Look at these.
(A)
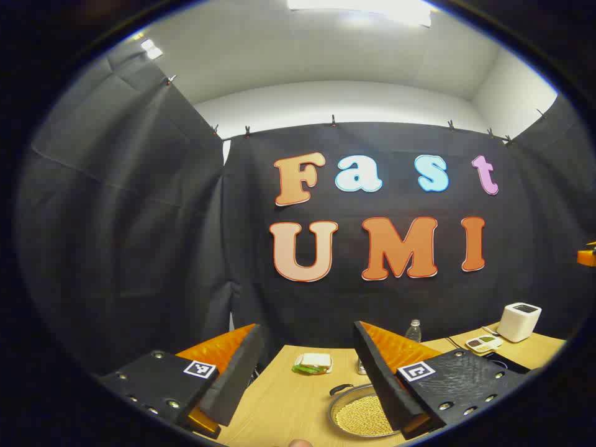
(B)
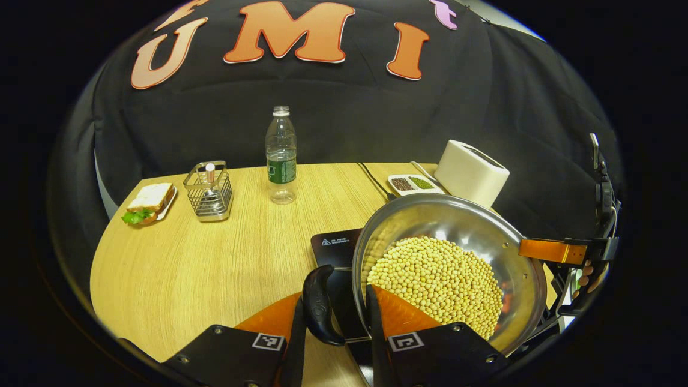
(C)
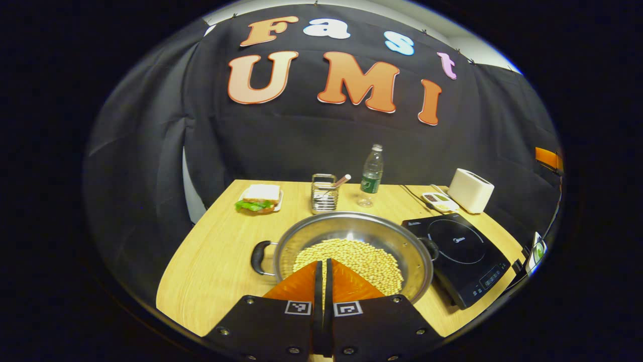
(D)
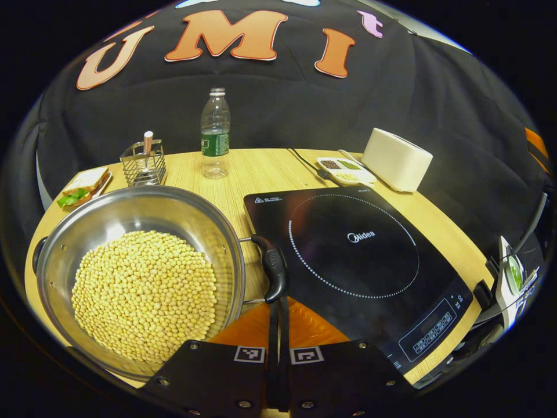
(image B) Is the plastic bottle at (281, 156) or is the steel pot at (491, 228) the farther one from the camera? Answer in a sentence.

It would be the plastic bottle.

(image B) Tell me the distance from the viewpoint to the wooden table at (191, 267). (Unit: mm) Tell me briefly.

Depth: 232 mm.

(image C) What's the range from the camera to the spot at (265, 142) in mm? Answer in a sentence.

The depth is 689 mm.

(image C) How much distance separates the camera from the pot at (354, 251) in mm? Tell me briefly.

Around 315 mm.

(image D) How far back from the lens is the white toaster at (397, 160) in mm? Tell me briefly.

Roughly 424 mm from the viewpoint.

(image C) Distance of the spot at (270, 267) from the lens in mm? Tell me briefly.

About 280 mm from the camera.

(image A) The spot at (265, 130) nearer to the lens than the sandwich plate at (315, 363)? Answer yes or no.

No.

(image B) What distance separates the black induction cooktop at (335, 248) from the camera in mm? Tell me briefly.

Somewhere near 252 mm.

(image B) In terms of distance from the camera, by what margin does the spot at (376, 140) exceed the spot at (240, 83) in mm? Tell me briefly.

by 260 mm

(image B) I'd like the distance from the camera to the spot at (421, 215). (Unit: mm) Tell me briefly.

Looks like 247 mm.

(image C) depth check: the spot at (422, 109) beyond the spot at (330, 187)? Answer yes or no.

Yes.

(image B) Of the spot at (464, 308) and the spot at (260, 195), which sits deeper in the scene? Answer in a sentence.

The more distant is the spot at (260, 195).

